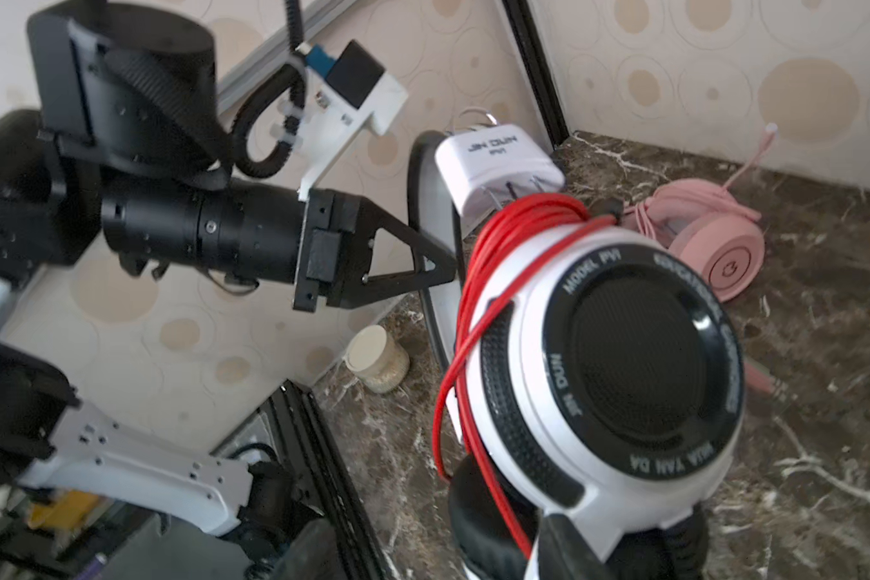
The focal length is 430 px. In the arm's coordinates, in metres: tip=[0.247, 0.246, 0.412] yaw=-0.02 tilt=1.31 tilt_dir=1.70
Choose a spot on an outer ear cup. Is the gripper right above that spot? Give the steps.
Outer ear cup: pixel (644, 370)
Where the gripper would land: below the picture
Gap right in the picture ≈ 0.054 m
Gap up in the picture ≈ 0.043 m
Picture right, in the arm's axes = (cos(yaw), sin(yaw)) = (cos(-0.02), sin(-0.02)) = (1.000, -0.020)
Picture up, in the arm's axes = (-sin(yaw), cos(yaw)) = (0.020, 1.000)
Move = gap right · picture right + gap up · picture up = 0.054 · (1.000, -0.020) + 0.043 · (0.020, 1.000) = (0.055, 0.042) m
New position = tip + move = (0.247, 0.246) + (0.055, 0.042) = (0.302, 0.288) m
Distance to move = √(0.055² + 0.042²) = 0.069 m
Lined up (within 0.02 m)? 0.069 ≥ 0.02, so no
